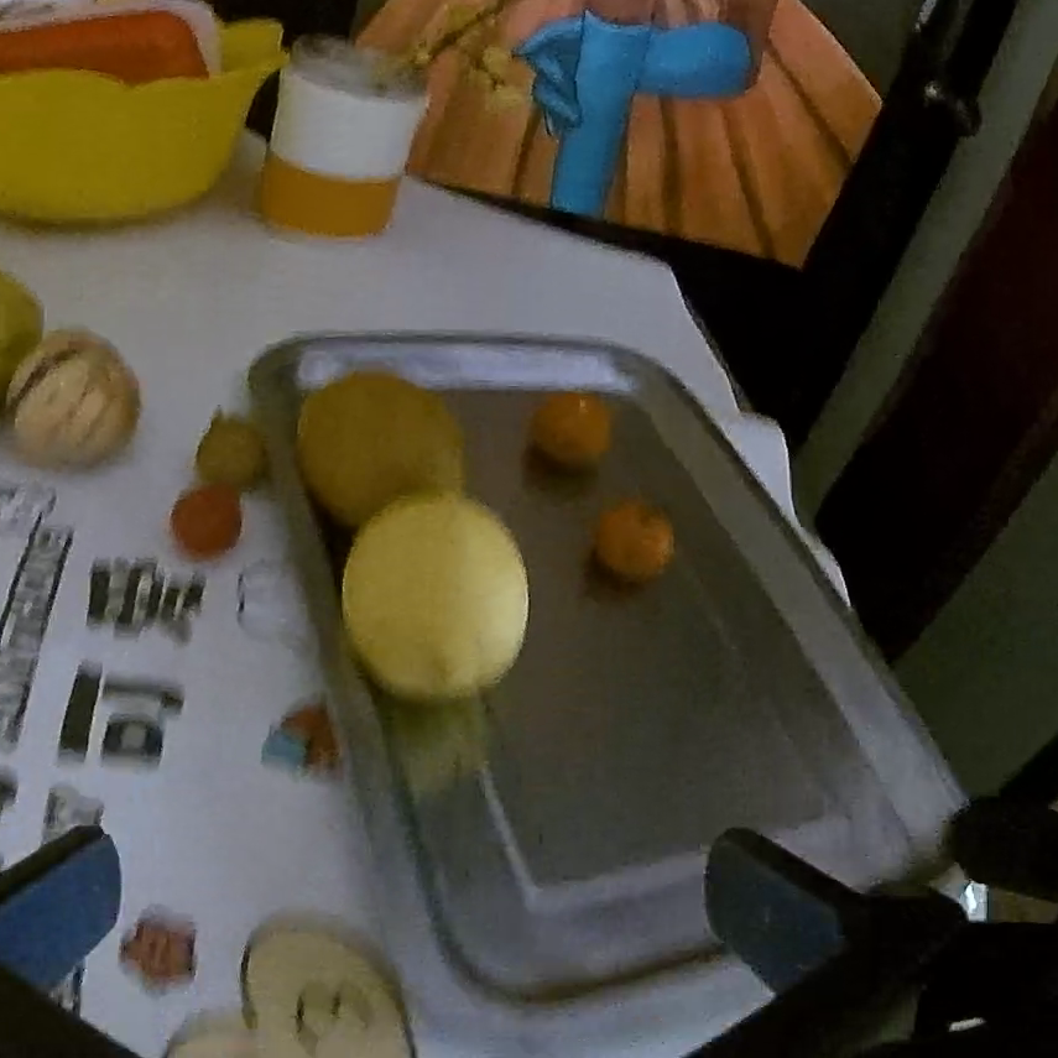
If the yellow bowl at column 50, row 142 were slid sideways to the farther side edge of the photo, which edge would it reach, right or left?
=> right
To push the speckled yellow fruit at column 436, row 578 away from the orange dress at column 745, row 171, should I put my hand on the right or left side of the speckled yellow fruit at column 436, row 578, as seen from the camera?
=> right
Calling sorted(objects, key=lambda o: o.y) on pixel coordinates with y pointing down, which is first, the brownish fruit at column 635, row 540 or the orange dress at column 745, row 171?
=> the orange dress
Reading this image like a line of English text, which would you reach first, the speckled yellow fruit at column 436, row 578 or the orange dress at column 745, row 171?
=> the speckled yellow fruit
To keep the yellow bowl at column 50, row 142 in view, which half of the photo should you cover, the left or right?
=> right
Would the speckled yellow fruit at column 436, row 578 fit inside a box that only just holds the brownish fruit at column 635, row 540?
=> no
